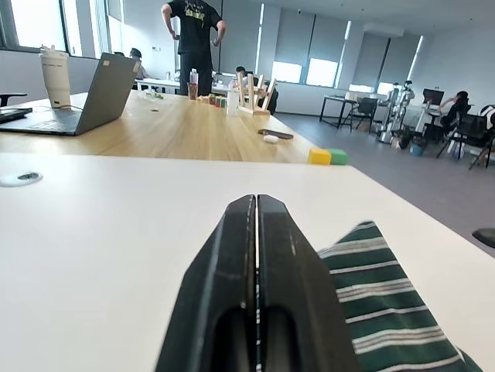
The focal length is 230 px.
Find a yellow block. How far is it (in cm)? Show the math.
Location: (319, 156)
Edge pixels: (309, 156), (330, 157)
Apparent size = √((330 − 309)² + (157 − 156)²) = 21 px
Actual size ≈ 5.5 cm
Distance from the camera = focal length × actual size / apparent size = 230 × 5.5 / 21 = 60.2 cm
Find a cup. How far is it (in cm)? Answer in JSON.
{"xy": [54, 60], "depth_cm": 84.7}
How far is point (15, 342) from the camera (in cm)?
16.7
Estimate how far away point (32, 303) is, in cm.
19.6
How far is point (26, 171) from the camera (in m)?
0.397
